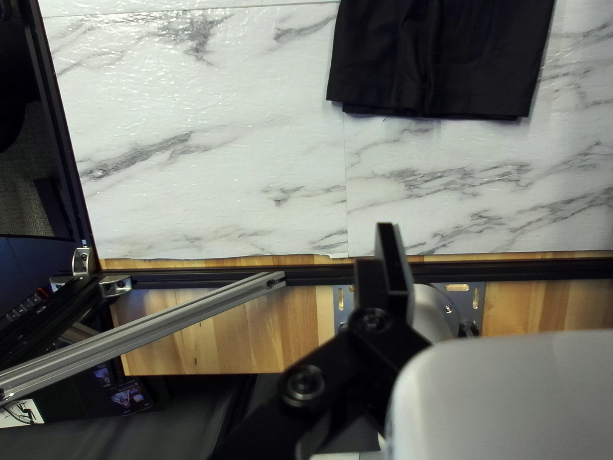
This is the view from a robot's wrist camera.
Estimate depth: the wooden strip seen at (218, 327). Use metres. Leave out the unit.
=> 0.593
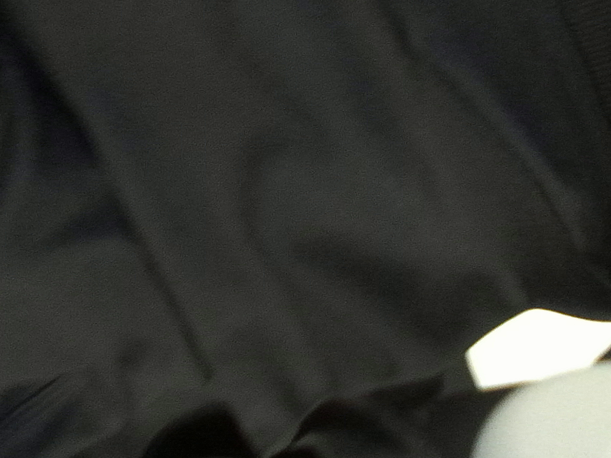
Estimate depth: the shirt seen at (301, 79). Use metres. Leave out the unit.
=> 0.186
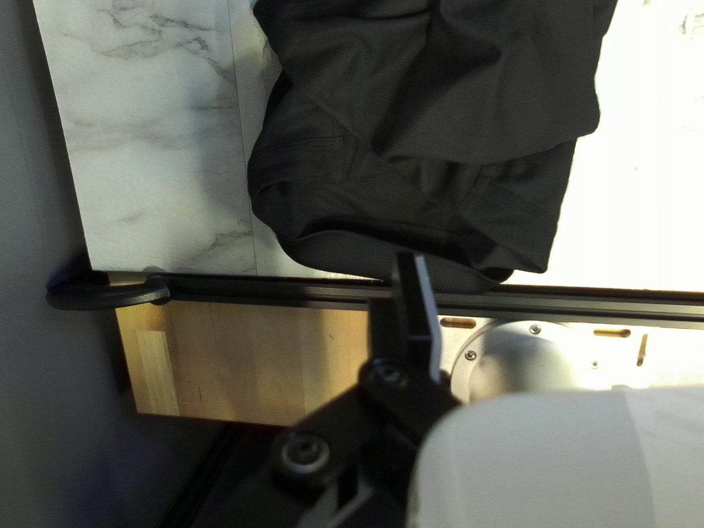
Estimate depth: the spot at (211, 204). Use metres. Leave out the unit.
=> 0.439
